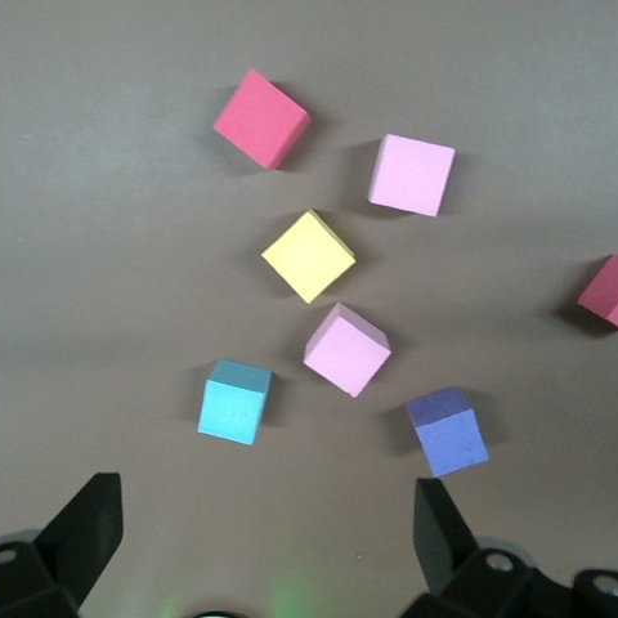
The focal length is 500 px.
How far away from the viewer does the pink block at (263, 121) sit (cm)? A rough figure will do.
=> 43
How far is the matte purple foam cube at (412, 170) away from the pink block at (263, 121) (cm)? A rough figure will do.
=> 14
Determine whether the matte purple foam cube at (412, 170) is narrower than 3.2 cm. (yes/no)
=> no
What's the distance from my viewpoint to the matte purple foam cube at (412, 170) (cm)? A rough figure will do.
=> 43
